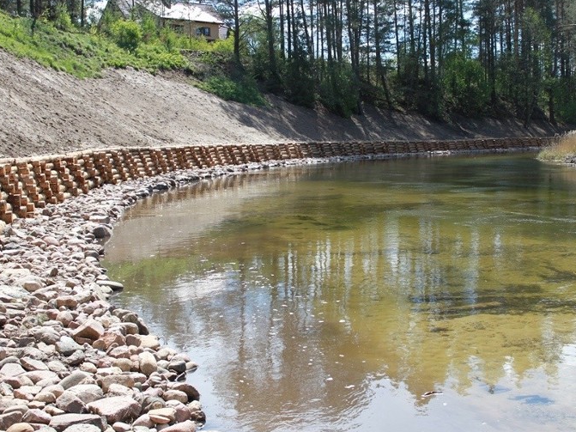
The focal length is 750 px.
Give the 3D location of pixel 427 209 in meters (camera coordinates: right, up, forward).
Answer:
(3.02, 0.13, 16.16)

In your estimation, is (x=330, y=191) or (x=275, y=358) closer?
(x=275, y=358)

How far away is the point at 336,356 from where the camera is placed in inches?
252

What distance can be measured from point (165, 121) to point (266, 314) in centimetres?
2570

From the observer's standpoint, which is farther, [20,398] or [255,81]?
[255,81]

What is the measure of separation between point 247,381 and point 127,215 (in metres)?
10.5

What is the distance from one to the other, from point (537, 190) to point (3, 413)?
17929 millimetres

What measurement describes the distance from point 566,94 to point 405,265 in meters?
57.4

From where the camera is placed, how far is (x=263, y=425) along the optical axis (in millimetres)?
5109

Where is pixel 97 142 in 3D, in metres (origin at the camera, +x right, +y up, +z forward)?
(-6.23, 2.42, 24.88)

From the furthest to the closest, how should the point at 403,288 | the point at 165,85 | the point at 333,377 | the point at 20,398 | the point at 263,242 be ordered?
the point at 165,85, the point at 263,242, the point at 403,288, the point at 333,377, the point at 20,398

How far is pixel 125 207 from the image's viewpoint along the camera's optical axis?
17162 mm

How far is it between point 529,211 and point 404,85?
129 feet

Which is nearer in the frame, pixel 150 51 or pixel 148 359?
pixel 148 359

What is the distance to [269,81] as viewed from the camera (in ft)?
152

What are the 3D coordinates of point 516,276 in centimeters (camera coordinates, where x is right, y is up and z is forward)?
(283, -76, 926)

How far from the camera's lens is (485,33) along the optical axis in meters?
58.7

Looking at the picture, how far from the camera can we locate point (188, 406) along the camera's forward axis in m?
5.16

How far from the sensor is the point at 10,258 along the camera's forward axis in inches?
373

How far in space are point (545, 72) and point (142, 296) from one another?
187ft

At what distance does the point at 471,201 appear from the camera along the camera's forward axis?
17754 mm

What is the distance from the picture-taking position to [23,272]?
28.2ft

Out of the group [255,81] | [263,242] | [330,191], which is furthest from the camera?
[255,81]
